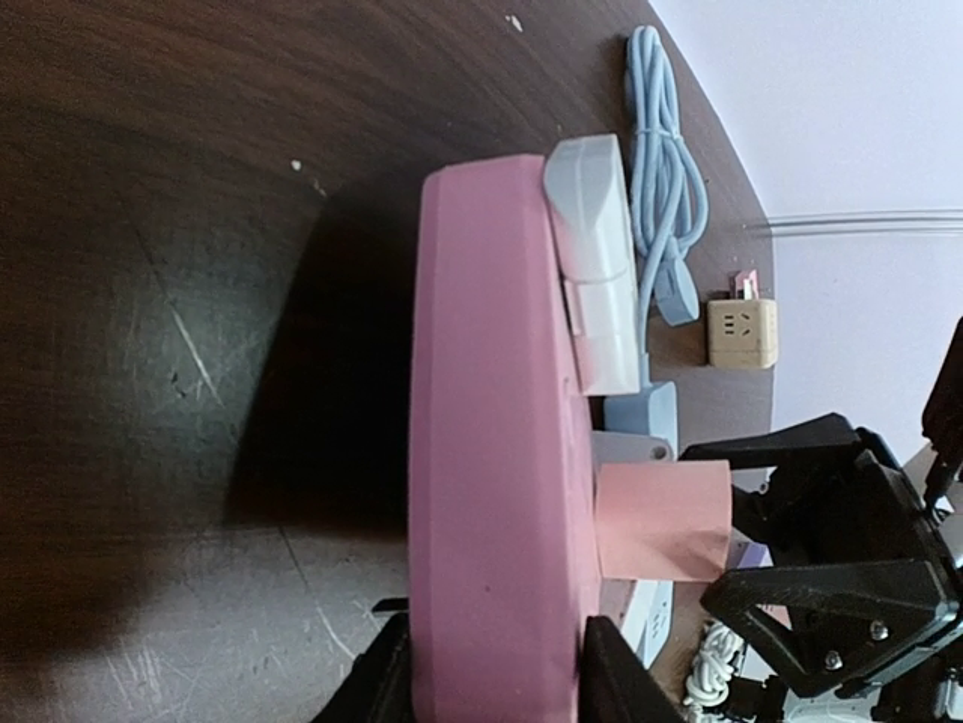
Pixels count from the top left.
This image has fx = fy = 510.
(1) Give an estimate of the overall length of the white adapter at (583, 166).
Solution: About 2.3 inches
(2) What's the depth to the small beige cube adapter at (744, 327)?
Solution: About 15.1 inches
